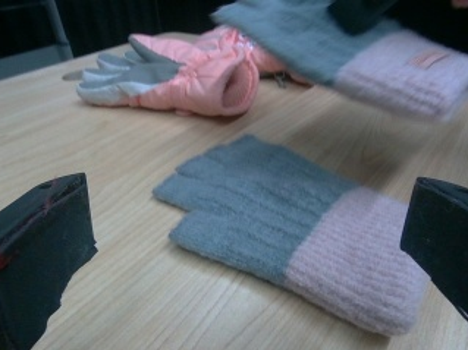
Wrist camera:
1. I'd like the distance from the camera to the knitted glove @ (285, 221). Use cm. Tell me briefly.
Looking through the camera, the knitted glove @ (285, 221) is about 17.3 centimetres away.
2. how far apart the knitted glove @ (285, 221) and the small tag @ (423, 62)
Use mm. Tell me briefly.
The distance of the knitted glove @ (285, 221) from the small tag @ (423, 62) is about 113 millimetres.
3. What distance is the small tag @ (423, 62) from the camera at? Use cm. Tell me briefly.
Along the camera's viewing axis, the small tag @ (423, 62) is 16.9 centimetres out.
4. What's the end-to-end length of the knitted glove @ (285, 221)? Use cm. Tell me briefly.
The longest side of the knitted glove @ (285, 221) is approximately 15.3 centimetres.
